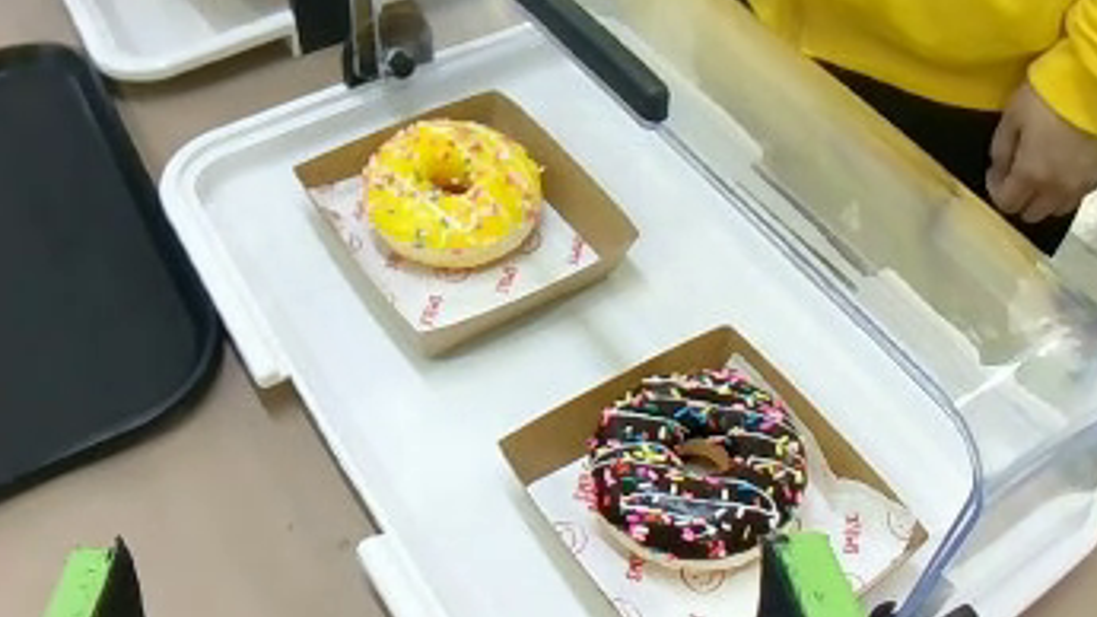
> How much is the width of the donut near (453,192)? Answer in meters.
0.092 m.
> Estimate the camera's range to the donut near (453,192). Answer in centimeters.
60.1 cm.
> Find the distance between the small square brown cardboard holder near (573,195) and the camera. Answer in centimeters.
60.5 cm.
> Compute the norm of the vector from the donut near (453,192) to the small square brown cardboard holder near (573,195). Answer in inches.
2.5 in.
